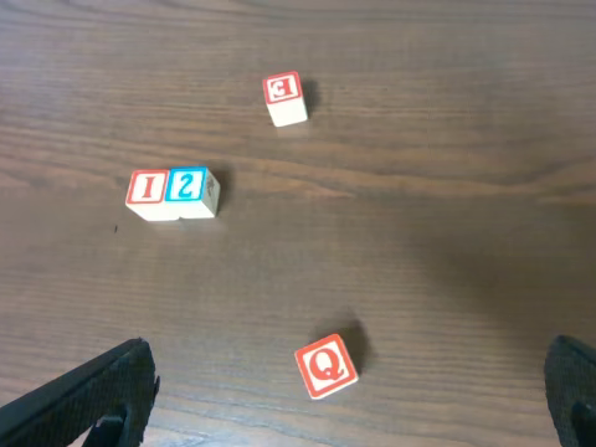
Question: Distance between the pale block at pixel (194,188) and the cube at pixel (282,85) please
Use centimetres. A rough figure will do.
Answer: 11 cm

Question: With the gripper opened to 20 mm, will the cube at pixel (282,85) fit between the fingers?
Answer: no

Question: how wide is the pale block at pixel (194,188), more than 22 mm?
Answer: yes

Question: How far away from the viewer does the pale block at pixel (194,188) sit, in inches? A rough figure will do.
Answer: 12 in

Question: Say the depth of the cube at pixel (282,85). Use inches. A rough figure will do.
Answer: 13 in

